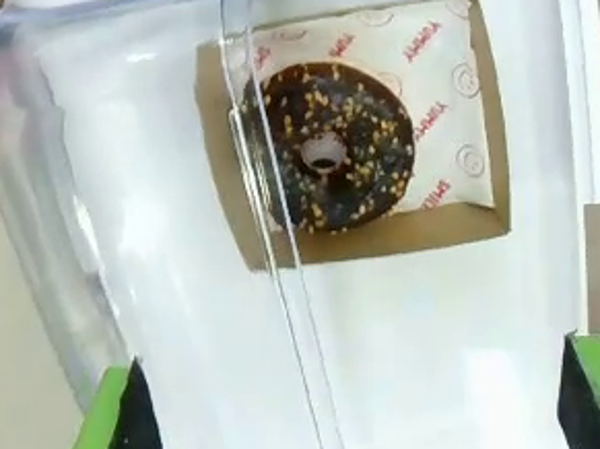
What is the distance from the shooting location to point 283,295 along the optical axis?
0.45 m

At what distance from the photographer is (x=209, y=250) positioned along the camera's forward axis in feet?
1.44

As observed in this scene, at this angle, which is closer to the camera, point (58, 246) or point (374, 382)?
point (58, 246)

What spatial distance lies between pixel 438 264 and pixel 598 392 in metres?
0.31

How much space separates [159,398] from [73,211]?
15.1 cm

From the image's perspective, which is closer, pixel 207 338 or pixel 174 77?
pixel 174 77

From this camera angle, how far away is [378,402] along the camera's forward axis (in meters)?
0.48

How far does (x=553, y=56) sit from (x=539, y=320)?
0.17 m

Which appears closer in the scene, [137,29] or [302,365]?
[137,29]

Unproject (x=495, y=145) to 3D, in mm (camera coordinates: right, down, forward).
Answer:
(102, -40, 378)

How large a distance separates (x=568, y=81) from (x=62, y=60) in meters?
0.27

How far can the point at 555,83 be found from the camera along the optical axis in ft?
1.19

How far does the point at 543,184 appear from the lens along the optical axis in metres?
0.40

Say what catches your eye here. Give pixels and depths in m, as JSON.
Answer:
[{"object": "chocolate donut", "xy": [332, 149], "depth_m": 0.370}]

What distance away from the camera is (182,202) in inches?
16.71

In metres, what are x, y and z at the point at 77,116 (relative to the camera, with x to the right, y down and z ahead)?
(-0.124, -0.058, 0.399)

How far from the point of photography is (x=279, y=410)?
492mm

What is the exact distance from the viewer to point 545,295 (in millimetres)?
430
